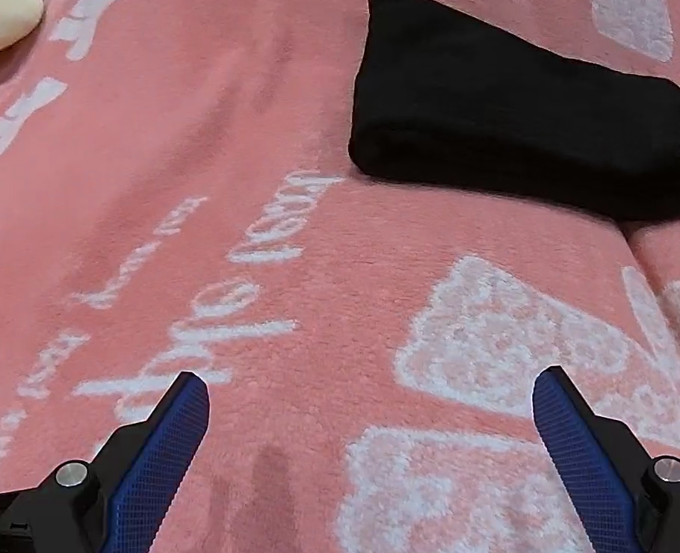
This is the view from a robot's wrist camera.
* **the black pants at <534, 119> depth (from camera):** 27.2 centimetres.
* **camera proximity the pink blanket at <146, 216> vs the spot at pixel <323, 382>:** The spot at pixel <323, 382>.
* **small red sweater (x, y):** Not in view.
* **the spot at pixel <96, 13> camera range:** 41.6 centimetres.
* **the spot at pixel <283, 126> observed depth:** 32.3 centimetres.
